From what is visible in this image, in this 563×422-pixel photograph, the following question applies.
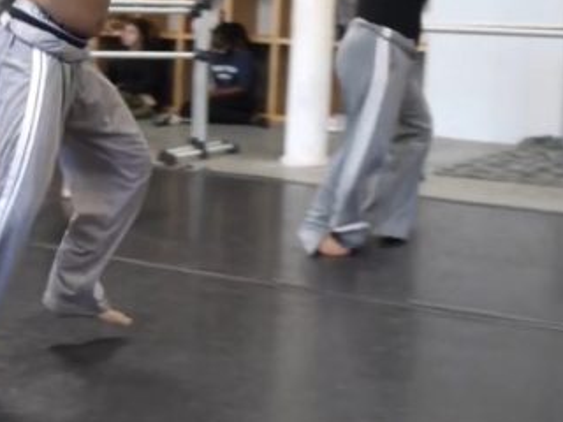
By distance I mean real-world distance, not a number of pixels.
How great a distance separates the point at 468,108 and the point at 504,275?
13.1 feet

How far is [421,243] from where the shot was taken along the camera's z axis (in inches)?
199

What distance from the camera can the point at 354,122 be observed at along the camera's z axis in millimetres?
4665

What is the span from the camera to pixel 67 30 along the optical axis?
314 centimetres

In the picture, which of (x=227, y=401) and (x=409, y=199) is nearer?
(x=227, y=401)

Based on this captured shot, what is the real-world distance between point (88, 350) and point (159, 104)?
5.92m

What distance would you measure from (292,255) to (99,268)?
1.34m

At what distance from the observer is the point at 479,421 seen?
2.98 metres

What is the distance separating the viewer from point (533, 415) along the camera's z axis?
9.95 ft

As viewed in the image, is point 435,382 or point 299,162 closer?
point 435,382

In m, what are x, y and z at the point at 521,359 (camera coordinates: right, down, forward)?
(0.62, 0.38, 3.50)

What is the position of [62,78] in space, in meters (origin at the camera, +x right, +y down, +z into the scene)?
(-0.54, -0.33, 3.15)

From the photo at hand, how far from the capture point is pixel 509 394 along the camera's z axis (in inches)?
125

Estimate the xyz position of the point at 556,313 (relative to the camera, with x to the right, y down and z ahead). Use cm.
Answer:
(82, 31, 404)

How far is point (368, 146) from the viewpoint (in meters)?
4.66

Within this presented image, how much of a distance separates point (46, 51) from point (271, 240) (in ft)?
6.68

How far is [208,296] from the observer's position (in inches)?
159

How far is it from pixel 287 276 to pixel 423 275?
0.48 metres

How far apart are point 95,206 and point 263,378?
2.14ft

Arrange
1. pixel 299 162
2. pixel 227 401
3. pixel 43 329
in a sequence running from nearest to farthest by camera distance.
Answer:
pixel 227 401 → pixel 43 329 → pixel 299 162

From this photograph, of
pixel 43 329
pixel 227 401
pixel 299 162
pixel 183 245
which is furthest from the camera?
pixel 299 162

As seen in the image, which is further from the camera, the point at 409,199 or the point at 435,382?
the point at 409,199

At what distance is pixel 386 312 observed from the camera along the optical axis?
3.95m
